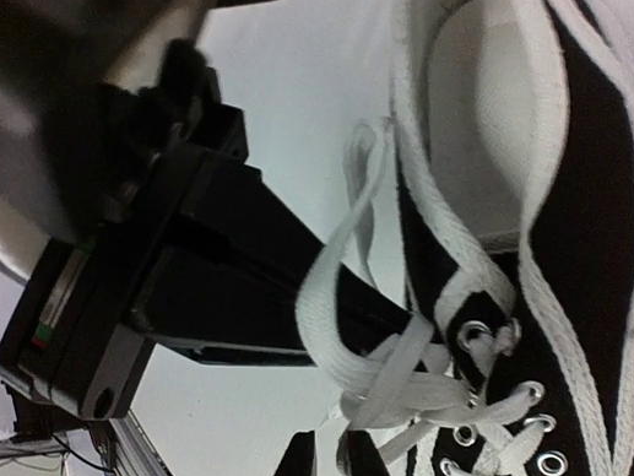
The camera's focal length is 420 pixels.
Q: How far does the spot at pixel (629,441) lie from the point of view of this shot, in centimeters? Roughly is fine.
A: 8 centimeters
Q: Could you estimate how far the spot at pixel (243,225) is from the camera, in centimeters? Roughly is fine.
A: 10 centimeters
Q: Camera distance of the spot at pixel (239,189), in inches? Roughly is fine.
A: 4 inches
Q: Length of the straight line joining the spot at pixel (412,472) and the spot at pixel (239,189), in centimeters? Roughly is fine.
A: 11 centimeters
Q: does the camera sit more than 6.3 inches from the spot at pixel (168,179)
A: No
